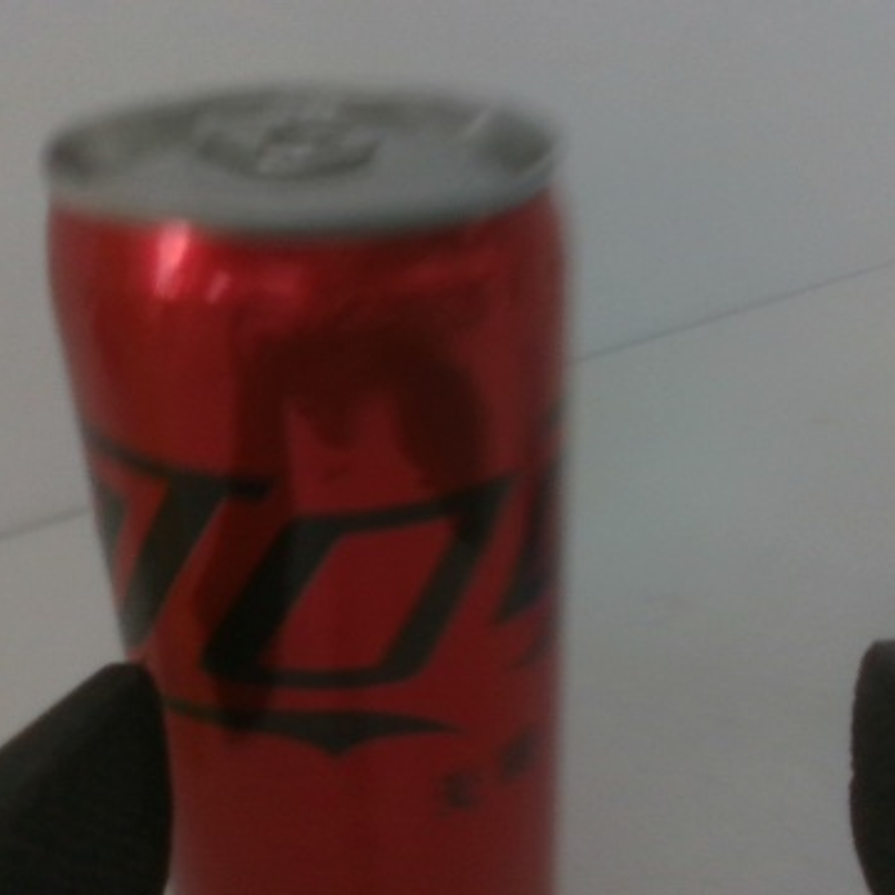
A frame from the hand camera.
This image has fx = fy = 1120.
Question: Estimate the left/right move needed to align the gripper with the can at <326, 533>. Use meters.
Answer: 0.036 m left

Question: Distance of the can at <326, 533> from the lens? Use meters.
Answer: 0.245 m

